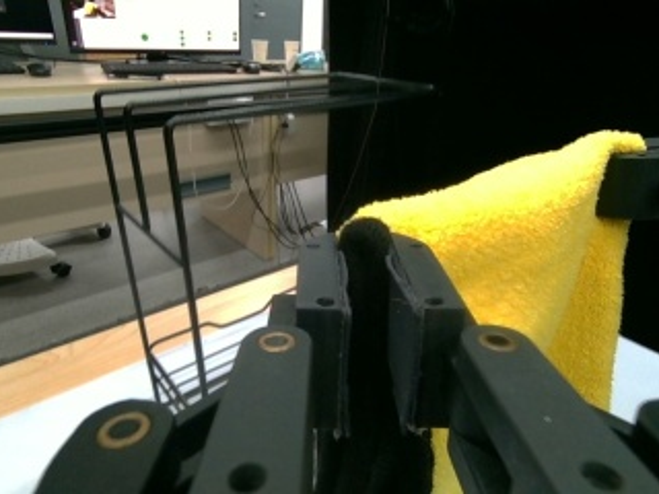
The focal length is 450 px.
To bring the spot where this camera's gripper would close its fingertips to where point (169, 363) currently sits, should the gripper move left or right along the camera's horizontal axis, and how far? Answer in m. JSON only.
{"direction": "left", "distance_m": 0.161}

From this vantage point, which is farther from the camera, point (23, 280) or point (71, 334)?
point (23, 280)

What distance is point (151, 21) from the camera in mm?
1543

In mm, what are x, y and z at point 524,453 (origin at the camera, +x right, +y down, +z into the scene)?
(22, 23, 51)

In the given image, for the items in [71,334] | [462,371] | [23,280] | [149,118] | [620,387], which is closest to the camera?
[462,371]

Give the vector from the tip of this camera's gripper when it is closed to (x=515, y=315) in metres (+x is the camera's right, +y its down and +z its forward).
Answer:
(0.047, 0.012, 0.014)

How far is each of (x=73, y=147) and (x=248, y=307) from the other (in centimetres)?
101.7

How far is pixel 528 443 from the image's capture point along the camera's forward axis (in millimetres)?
50

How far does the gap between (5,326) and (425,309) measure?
1715 mm

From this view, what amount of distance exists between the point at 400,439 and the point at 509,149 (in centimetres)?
137.3

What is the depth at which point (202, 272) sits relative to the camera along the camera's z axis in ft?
5.764

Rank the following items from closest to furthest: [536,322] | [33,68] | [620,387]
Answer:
[536,322], [620,387], [33,68]

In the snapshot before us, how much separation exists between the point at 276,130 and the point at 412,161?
513 mm

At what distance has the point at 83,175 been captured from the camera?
1.303 metres

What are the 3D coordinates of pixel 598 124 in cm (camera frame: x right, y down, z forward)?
(66.5, -30.4, 112.1)

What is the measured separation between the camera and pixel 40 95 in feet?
3.656

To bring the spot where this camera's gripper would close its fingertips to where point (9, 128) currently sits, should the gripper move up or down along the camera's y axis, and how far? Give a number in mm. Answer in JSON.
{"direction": "up", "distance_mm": 241}

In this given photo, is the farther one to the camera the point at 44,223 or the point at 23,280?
the point at 23,280

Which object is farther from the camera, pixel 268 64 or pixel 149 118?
pixel 268 64

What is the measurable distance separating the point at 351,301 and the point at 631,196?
116mm

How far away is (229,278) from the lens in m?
1.731

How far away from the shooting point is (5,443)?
0.340 m

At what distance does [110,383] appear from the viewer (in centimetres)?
40.3

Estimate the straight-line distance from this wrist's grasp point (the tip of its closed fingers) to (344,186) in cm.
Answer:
166.7

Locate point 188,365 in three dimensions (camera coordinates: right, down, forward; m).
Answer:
(-0.136, 0.114, 0.425)

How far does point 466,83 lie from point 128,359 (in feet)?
4.180

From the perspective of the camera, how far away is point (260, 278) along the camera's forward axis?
61.6 cm
